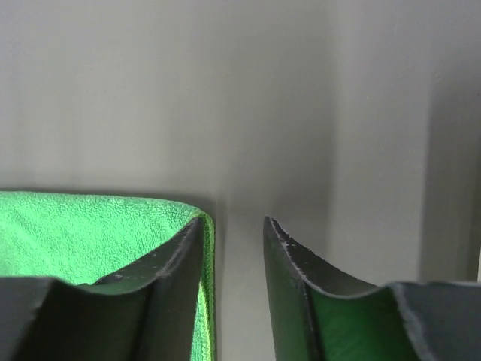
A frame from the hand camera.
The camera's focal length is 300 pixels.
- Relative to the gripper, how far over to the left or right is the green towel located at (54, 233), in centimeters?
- left 13cm
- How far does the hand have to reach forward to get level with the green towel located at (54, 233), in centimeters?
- 3cm
